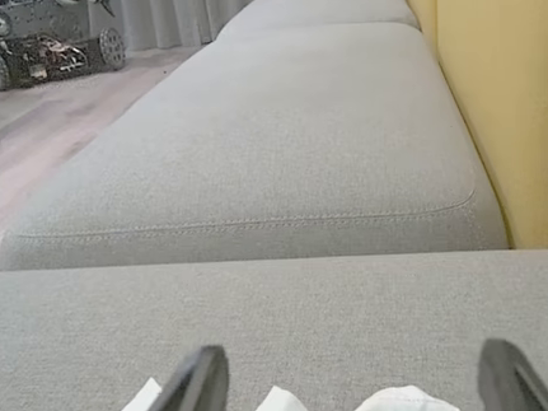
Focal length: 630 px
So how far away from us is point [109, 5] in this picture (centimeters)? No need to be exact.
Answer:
350 cm
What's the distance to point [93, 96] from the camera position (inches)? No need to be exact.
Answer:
117 in
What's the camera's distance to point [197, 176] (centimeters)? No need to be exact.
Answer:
73 cm
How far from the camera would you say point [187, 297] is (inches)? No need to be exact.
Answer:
17 in
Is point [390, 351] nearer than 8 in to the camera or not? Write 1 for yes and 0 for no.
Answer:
0
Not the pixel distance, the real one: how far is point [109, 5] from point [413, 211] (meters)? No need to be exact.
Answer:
3.18 m
